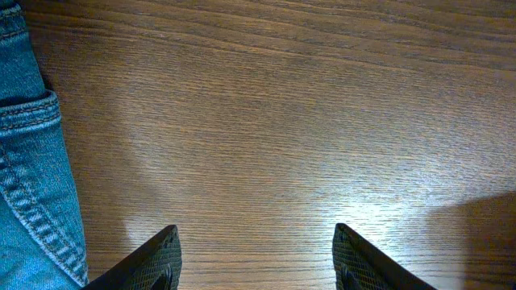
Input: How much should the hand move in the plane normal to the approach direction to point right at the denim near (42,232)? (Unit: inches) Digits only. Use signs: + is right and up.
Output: -4.6, -1.3
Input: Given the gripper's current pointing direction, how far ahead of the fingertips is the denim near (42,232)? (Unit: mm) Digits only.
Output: 35
